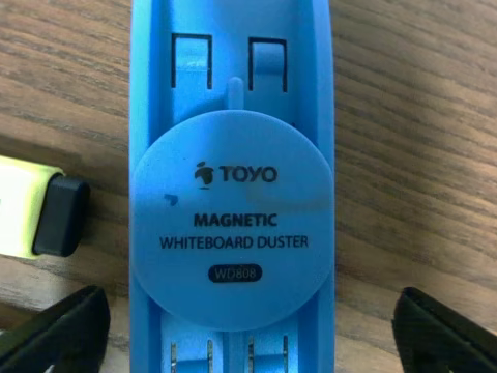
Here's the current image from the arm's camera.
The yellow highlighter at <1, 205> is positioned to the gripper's left.
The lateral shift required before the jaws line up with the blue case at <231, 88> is 0.4 cm to the left.
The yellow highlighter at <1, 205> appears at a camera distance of 8.6 cm.
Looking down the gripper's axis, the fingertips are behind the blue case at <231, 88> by 1.8 cm.
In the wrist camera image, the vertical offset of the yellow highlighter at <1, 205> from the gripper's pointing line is 3.0 cm up.
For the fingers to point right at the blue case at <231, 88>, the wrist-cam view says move up.
